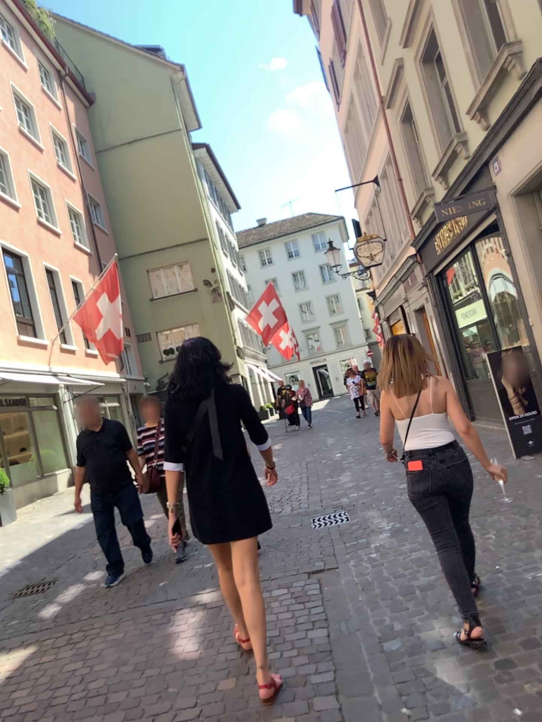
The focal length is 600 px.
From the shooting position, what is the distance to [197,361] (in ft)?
9.60

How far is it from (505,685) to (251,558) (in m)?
1.20

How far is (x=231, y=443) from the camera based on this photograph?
9.51 feet

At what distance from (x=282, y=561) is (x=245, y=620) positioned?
196 cm

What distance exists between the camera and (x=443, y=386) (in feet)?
10.1

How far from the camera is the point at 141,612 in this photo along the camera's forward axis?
14.0ft

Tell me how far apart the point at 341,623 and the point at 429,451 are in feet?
3.79

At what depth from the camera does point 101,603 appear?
4672 mm

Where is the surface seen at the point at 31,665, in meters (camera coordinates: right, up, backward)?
(-1.46, -1.86, -3.62)

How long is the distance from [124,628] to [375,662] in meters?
1.89

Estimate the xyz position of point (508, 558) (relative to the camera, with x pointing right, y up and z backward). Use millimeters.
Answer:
(1485, -1256, -3768)

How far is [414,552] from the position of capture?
4.31 m

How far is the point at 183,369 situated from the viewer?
9.66 ft

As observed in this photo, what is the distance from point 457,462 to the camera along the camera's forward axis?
9.88 ft

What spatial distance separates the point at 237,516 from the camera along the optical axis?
284cm

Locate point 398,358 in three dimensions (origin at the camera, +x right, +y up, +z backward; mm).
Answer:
(648, 4, -3082)

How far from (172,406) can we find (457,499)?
1494 millimetres
